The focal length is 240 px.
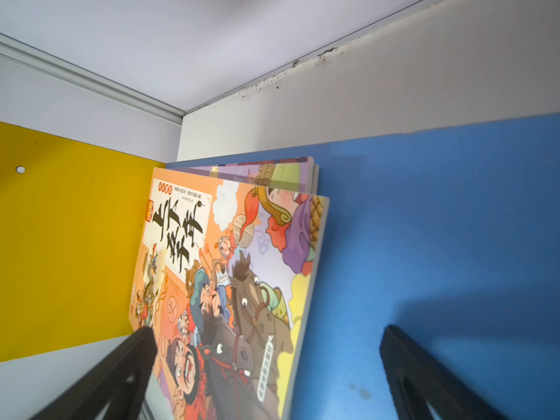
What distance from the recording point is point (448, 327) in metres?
0.09

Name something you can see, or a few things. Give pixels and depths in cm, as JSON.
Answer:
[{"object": "orange book", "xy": [219, 284], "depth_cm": 15.1}]

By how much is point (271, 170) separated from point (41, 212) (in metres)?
0.24

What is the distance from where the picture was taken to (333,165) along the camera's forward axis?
0.414ft

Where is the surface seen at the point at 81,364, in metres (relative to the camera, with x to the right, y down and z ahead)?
(-0.500, 0.363, 0.564)

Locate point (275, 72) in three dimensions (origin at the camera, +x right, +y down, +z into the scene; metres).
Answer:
(-0.009, -0.219, 0.399)

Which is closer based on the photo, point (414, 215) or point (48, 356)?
point (414, 215)

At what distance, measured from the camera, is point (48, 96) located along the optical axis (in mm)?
475

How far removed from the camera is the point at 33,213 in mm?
207

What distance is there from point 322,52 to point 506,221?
32.7cm

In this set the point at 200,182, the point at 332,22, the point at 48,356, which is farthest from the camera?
the point at 48,356

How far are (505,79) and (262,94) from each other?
0.31 metres

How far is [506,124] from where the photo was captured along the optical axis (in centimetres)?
8.4

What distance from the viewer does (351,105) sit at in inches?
11.29

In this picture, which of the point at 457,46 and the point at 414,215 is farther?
the point at 457,46

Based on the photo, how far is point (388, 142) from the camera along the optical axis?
0.357 feet

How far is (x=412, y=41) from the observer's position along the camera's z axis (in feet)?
0.81

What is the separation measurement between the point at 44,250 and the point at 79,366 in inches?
21.60
